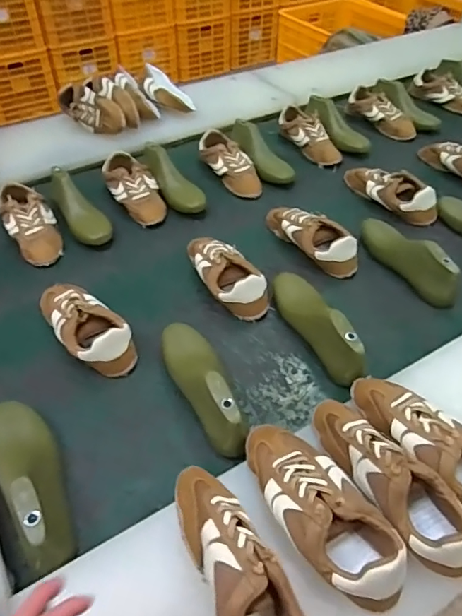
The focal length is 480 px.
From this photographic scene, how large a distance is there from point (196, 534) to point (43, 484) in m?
0.22

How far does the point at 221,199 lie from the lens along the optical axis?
1106 mm

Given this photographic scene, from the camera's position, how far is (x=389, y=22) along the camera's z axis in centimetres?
234.1

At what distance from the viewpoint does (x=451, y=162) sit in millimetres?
1151

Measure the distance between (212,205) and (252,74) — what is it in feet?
2.19

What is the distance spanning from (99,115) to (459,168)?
87.7cm

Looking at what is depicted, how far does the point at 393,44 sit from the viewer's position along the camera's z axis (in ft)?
5.68

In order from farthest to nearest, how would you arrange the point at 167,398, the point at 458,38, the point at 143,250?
the point at 458,38, the point at 143,250, the point at 167,398

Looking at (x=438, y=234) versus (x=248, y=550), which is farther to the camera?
(x=438, y=234)

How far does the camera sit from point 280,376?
759 millimetres

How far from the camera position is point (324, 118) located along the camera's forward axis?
1.25m

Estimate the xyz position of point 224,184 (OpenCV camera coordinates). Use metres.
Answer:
(-0.016, -0.294, 1.139)

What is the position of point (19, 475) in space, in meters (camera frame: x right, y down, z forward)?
(-0.252, 0.199, 0.572)

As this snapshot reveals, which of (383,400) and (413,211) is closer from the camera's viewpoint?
(383,400)

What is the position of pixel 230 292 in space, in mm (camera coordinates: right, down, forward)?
(-1, -26, 814)

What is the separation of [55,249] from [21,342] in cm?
23.6

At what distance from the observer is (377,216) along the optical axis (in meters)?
1.07

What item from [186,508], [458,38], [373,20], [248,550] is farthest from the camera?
[373,20]

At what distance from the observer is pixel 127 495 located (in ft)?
2.09

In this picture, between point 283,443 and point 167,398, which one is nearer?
point 283,443

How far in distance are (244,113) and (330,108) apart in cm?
23.4

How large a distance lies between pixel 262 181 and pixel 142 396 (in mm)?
631

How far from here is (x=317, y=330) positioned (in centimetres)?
74.3
